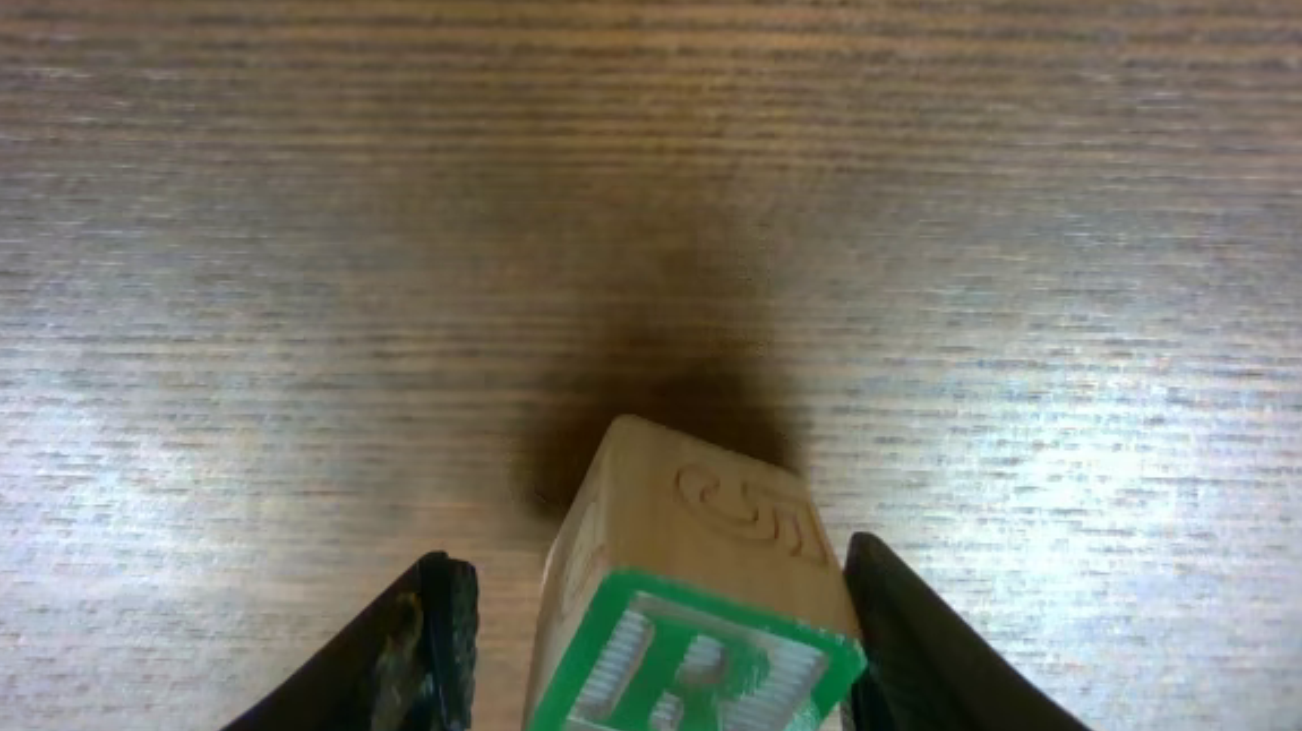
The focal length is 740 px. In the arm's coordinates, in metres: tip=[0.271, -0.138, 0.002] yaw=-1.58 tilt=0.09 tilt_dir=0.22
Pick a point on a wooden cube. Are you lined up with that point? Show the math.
Wooden cube: at (698, 643)
Where the gripper would land: (623, 590)
Error right in the picture ≈ 0.008 m
Error up in the picture ≈ 0.007 m, after correcting for the viewing angle (in raw pixels, the point is below the landing spot)
Picture right, in the arm's axes = (cos(yaw), sin(yaw)) = (cos(-1.58), sin(-1.58)) = (-0.009, -1.000)
Picture up, in the arm's axes = (-sin(yaw), cos(yaw)) = (1.000, -0.009)
Move = error right × picture right + error up × picture up = 0.008 × (-0.009, -1.000) + 0.007 × (1.000, -0.009) = (0.007, -0.008) m
Goal = tip + move = (0.271, -0.138) + (0.007, -0.008) = (0.278, -0.146) m
Distance to move = √(0.007² + (-0.008)²) = 0.011 m
Lined up (within 0.02 m)? 0.011 < 0.02, so yes
